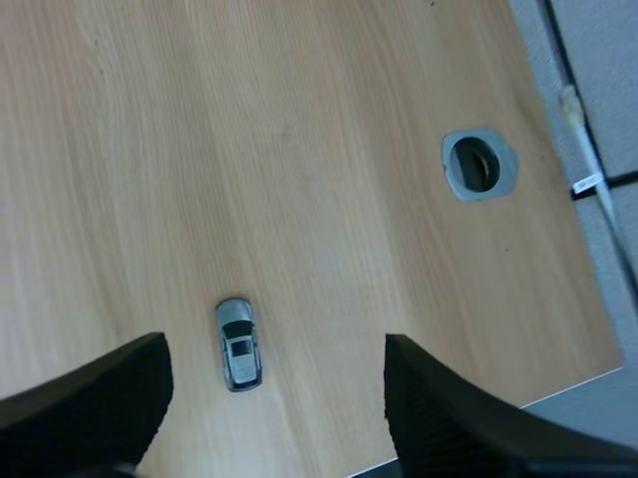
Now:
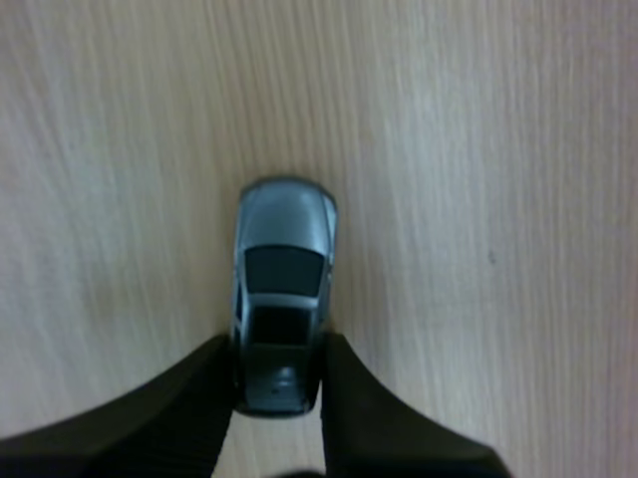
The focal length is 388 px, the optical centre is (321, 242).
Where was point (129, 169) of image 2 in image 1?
[165, 301]
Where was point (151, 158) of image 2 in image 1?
[173, 297]
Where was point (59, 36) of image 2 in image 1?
[146, 262]
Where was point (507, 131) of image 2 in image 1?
[296, 274]
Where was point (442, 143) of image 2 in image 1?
[273, 280]
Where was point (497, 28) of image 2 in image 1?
[285, 243]
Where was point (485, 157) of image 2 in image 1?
[290, 283]
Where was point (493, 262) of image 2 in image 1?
[302, 320]
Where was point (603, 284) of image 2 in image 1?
[349, 325]
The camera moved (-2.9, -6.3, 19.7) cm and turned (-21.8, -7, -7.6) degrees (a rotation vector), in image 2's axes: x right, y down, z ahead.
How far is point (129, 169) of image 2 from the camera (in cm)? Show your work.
In image 1: (165, 301)
Lens distortion: small
Without the rotation = (165, 301) rotated by (21.8, 7, 7.6) degrees = (219, 134)
Shift in x = 219 - 129 = 90 px
Pixels from centre = 219 - 321 = -102 px
Depth = (focal length * move right - pixels from centre * move ahead) / shift = (388 * (-2.9) - (-102) * 19.7) / 90 = (-1125.2 - (-2009.4)) / 90 = 884.2 / 90 = 9.8 cm
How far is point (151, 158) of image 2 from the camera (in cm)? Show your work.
In image 1: (173, 297)
Lens distortion: small
Without the rotation = (173, 297) rotated by (21.8, 7, 7.6) degrees = (226, 131)
Shift in x = 226 - 151 = 75 px
Pixels from centre = 226 - 321 = -95 px
Depth = (focal length * move right - pixels from centre * move ahead) / shift = (388 * (-2.9) - (-95) * 19.7) / 75 = (-1125.2 - (-1871.5)) / 75 = 746.3 / 75 = 10.0 cm
